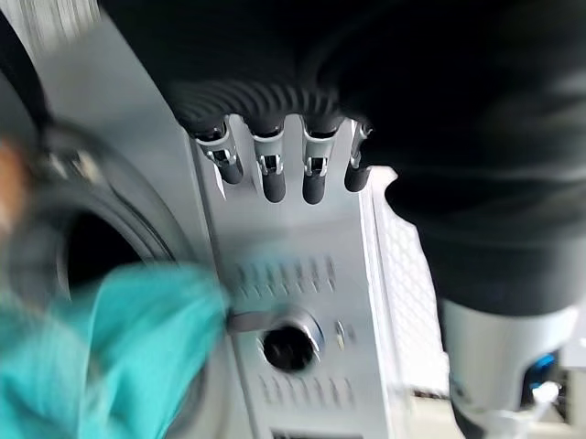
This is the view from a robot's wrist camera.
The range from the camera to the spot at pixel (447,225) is 6.7 cm.
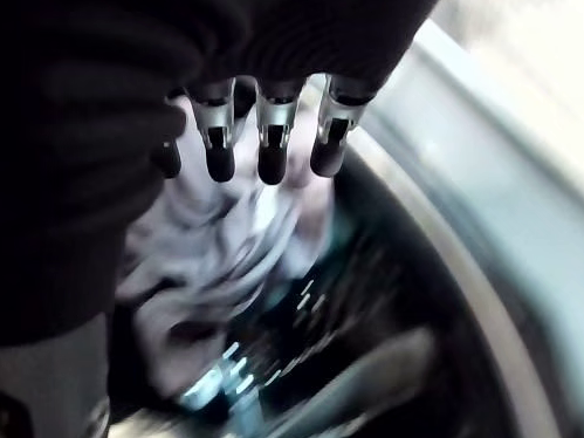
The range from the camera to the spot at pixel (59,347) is 6.4 cm.
